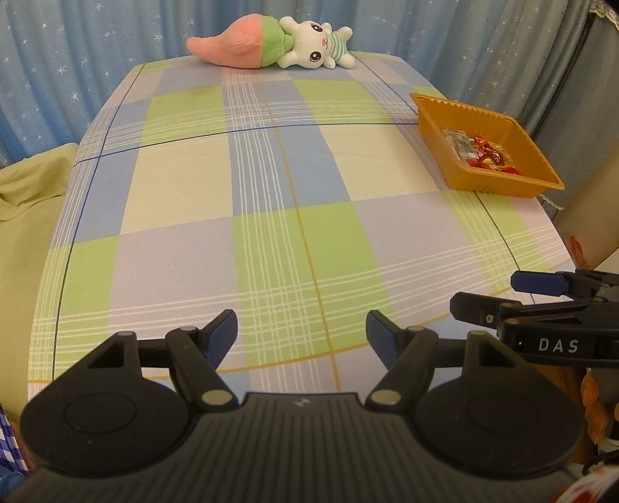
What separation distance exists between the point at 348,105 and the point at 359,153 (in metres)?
0.145

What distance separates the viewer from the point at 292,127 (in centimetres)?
43.8

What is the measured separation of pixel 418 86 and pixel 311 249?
55.8 centimetres

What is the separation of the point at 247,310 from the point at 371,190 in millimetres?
225

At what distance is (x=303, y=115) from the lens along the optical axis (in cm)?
46.1

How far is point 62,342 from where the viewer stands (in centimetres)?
22.2

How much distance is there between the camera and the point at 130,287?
0.271 m

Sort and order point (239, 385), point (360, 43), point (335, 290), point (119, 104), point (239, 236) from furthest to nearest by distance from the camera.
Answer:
point (360, 43)
point (119, 104)
point (239, 236)
point (335, 290)
point (239, 385)

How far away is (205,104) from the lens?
0.467 m

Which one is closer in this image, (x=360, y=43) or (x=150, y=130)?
(x=150, y=130)

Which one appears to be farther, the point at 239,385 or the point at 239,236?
the point at 239,236

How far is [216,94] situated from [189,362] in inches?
21.36

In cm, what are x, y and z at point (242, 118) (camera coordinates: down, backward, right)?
(-21.3, -44.5, -10.0)

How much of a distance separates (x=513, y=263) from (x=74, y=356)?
55.5 centimetres

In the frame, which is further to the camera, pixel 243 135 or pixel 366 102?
pixel 366 102

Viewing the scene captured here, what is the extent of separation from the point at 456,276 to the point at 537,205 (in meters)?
0.292

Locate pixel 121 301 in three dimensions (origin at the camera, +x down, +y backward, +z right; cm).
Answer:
(5.9, -26.0, -19.2)

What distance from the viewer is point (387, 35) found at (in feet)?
2.293

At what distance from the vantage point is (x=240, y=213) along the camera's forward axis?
13.24 inches

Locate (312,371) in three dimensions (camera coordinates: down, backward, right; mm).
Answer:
(113, -244, 9)

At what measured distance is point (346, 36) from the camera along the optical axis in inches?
22.15

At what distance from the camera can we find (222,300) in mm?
275

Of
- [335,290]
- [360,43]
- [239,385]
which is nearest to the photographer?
[239,385]
